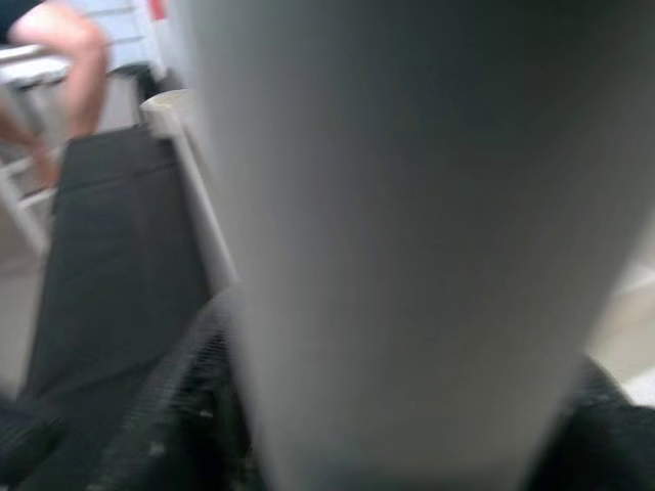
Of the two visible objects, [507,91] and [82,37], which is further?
[82,37]

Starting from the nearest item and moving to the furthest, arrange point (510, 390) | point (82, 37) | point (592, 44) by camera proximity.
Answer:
point (592, 44)
point (510, 390)
point (82, 37)

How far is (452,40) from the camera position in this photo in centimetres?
3.8

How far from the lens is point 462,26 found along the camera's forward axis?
37 millimetres

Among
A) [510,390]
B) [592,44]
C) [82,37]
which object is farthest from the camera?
[82,37]

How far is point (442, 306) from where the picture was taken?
0.168ft

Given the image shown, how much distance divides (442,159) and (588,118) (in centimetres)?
1.5

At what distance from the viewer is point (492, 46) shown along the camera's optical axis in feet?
0.125

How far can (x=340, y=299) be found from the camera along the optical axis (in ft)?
0.171

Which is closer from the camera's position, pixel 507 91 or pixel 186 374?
pixel 507 91

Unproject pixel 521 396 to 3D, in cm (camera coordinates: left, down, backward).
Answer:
(-2.8, 2.3, -6.0)

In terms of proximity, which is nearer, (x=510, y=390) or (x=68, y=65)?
(x=510, y=390)

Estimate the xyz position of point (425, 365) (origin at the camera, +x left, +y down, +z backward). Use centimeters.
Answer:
(-1.3, 1.7, -5.6)

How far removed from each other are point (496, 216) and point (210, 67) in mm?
36

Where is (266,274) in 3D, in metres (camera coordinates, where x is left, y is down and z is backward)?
(0.009, 0.004, -0.056)

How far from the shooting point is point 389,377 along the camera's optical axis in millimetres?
57

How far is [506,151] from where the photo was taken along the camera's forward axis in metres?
0.043

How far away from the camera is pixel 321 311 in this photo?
54 millimetres

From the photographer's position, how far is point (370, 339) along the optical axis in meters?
0.054

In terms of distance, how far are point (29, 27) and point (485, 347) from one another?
3.844ft

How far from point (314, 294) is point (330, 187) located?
1.5 cm
